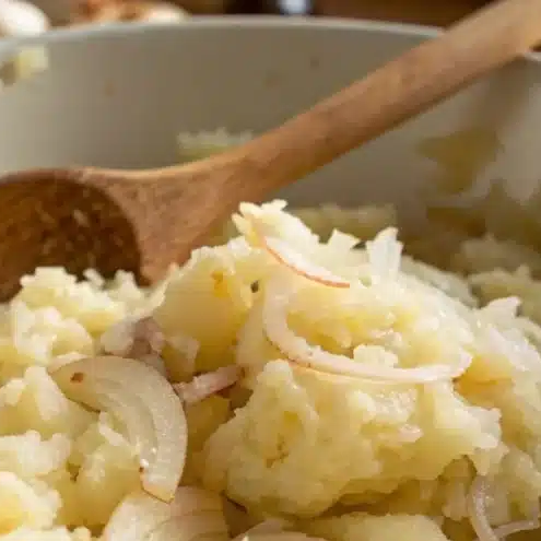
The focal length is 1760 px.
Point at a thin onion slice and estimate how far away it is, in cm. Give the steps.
Location: (327, 359)
Endpoints: (261, 316), (449, 378)
Size in pixels = √((449 − 261)² + (378 − 316)²) = 198 px
Physical size ≈ 3.7 cm
Depth = focal length × physical size / size in pixels = 1760 × 3.7 / 198 = 32.9 cm
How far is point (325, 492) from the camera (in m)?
0.32
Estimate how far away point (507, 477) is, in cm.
33.5
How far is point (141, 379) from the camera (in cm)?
34.0
